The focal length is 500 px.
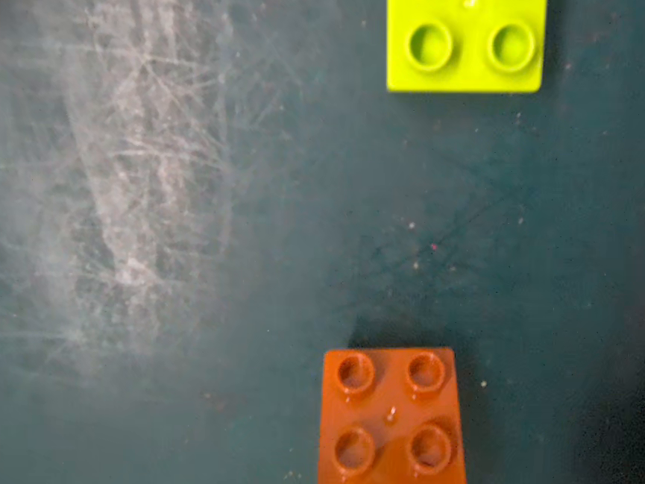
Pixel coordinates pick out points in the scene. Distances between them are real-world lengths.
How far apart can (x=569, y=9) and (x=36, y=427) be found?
178mm

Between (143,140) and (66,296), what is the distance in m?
0.046

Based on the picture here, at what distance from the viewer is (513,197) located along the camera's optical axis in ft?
0.419

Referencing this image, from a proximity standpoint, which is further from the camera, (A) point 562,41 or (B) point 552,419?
(B) point 552,419

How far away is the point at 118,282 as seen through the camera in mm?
141

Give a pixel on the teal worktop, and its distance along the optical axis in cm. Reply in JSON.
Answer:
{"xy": [33, 347], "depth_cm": 14.7}

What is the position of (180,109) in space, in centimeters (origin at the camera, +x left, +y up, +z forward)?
(3.5, 3.1, 13.0)

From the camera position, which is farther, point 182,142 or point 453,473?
point 182,142

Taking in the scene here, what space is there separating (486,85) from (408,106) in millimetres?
25

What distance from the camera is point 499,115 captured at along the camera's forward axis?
124 millimetres

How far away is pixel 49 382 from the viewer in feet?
0.488

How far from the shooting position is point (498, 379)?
0.138m

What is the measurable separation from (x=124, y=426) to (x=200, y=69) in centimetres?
9.6

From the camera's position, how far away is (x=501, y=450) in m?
0.143

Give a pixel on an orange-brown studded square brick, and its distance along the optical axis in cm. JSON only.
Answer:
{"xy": [391, 425], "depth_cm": 11.2}

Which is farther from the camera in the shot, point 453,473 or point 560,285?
point 560,285

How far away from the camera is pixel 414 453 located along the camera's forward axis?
0.108 metres

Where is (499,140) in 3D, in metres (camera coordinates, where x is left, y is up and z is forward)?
(-0.046, 0.024, 0.125)

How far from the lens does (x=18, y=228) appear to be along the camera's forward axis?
5.53 inches
